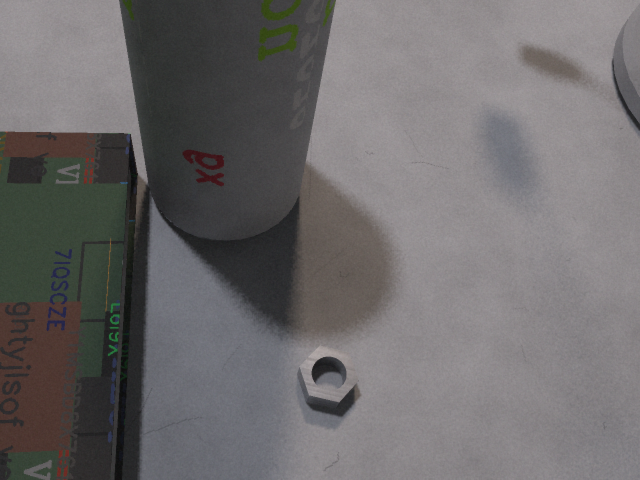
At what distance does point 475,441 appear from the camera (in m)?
0.225

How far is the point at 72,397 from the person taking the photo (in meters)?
0.192

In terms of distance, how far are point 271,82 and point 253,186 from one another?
0.046 metres

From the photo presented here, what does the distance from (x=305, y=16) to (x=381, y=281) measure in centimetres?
10.9

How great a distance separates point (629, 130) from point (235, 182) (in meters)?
0.171

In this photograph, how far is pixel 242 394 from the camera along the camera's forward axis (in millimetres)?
223

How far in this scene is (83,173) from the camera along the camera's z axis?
0.734ft

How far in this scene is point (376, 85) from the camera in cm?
28.6

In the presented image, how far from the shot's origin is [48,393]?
0.628 feet

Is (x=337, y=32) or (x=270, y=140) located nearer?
(x=270, y=140)

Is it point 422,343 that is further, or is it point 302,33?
point 422,343

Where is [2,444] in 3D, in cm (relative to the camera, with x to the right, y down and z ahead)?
(-8.0, 5.2, 18.4)

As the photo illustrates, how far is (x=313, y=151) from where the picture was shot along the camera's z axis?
0.268 m

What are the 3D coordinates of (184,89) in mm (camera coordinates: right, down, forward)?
(-33, -36, 176)

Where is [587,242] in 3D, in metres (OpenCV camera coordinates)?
(0.097, 0.001, 0.264)

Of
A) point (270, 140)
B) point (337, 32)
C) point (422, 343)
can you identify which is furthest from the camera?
point (337, 32)

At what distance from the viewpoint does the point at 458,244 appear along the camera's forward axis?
0.257 m

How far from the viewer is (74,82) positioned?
26.9 centimetres

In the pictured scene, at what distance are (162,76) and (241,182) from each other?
0.045 m

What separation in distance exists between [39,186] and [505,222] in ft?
0.520

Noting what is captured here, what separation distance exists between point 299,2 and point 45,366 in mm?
116

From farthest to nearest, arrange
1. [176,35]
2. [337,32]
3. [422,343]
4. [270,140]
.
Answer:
[337,32] → [422,343] → [270,140] → [176,35]

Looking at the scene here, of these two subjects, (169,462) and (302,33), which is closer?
(302,33)
